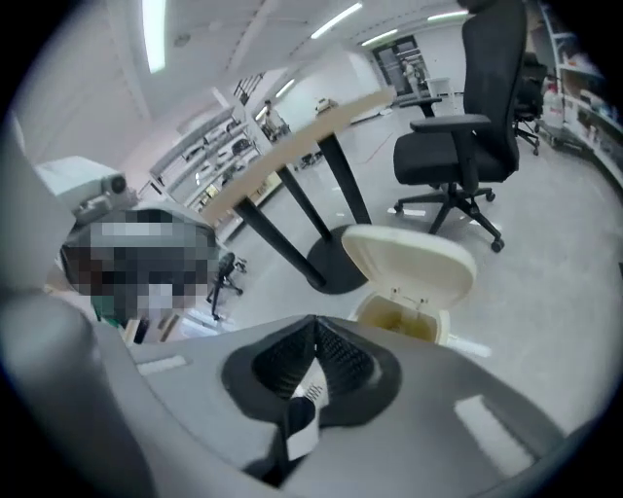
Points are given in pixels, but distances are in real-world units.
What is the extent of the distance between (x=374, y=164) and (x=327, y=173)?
82.2cm

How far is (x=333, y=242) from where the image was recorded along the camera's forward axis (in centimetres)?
110.9

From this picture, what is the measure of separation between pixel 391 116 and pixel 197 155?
4.61m

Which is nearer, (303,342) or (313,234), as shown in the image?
(303,342)

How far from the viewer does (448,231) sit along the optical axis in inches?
25.68

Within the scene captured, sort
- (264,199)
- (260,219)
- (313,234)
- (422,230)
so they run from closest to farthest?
(260,219) → (422,230) → (313,234) → (264,199)

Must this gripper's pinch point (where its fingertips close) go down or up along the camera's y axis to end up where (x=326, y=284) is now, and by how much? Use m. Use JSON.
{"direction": "down", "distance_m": 0.200}

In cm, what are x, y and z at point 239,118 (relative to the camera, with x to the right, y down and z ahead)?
(-134.5, -222.1, 193.6)

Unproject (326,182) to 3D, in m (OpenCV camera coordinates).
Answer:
(0.145, -0.886, 2.004)

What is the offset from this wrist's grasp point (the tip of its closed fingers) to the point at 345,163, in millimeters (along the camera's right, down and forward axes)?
(116, -359, 406)

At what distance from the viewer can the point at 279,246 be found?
61.0cm

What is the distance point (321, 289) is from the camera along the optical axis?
2.957ft

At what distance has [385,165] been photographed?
4.787 ft

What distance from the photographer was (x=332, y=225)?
134.8 cm

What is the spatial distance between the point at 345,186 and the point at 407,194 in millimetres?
763

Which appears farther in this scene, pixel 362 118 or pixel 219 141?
pixel 362 118

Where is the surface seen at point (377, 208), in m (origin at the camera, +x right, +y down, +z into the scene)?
(0.481, -0.283, 1.098)

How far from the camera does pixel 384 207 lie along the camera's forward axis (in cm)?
106.3

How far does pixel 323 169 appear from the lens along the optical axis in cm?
240.0

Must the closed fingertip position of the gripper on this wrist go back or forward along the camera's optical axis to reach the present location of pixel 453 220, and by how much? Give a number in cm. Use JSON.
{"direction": "forward", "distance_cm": 55.9}

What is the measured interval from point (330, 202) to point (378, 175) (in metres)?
0.59

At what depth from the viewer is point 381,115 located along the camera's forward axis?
139.19 inches

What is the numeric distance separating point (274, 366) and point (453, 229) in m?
0.98

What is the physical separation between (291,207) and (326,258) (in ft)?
4.00

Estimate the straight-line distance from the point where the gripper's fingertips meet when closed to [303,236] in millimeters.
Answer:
1321

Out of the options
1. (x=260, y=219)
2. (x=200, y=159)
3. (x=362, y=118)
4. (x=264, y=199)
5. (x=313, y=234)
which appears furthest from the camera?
(x=362, y=118)

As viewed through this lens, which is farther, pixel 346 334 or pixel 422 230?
pixel 422 230
